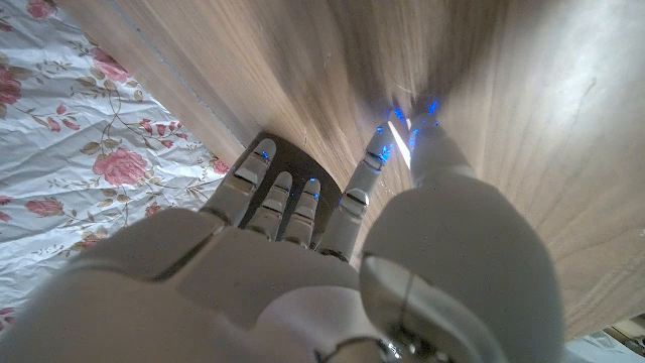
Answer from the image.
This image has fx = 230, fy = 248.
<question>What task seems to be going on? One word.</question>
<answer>Grasping</answer>
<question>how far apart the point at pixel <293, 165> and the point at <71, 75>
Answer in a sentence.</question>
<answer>My estimate is 48.2 centimetres.</answer>
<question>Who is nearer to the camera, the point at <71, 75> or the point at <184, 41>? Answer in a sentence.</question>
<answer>The nearer one is the point at <184, 41>.</answer>
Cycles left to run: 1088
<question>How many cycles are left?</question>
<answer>There are 1088 cycles left to run.</answer>
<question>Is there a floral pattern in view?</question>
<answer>Yes, there is a floral pattern on the white cloth.</answer>
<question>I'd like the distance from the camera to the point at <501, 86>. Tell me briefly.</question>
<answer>Estimated at 10.1 centimetres.</answer>
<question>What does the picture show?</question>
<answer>A pale robotic hand reaches over a wood-grain surface, with a white floral-patterned cloth off to the left.</answer>
